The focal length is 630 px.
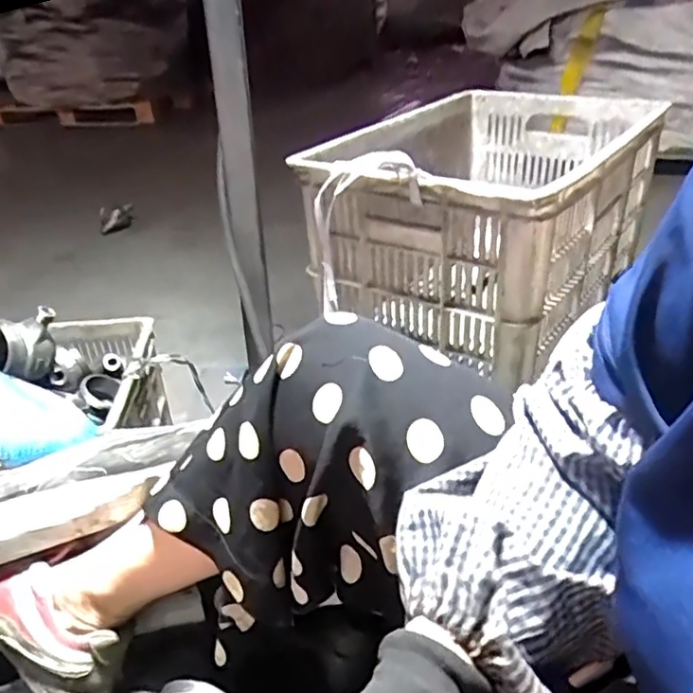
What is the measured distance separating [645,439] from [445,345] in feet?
1.431

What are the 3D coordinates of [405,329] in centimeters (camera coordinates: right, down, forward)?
(7.0, -2.0, 74.2)

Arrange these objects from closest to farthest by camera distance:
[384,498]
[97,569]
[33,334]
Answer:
[384,498], [97,569], [33,334]

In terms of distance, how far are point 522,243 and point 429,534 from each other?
36.9cm

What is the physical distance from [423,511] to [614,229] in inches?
24.83

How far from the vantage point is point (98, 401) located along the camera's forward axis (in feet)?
3.235

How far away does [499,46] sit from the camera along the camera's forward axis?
2586 millimetres

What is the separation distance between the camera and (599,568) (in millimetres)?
312

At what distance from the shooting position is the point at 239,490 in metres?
0.460

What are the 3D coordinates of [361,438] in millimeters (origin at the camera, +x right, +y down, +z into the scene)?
(9, 59, 400)

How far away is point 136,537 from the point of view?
53.3cm

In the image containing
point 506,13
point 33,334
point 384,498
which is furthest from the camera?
point 506,13

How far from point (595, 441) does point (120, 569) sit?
416 millimetres

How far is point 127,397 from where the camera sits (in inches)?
35.69

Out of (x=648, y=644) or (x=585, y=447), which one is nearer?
(x=648, y=644)

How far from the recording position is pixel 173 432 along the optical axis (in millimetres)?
714

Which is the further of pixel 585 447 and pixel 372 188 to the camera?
pixel 372 188

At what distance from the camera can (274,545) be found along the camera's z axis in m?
0.464

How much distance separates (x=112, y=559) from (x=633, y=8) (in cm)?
235.2

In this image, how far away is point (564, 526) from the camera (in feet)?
1.030

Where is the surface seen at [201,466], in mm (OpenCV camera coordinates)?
(-114, 94, 492)

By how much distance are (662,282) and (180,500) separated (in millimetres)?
386

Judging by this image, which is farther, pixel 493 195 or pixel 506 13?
pixel 506 13
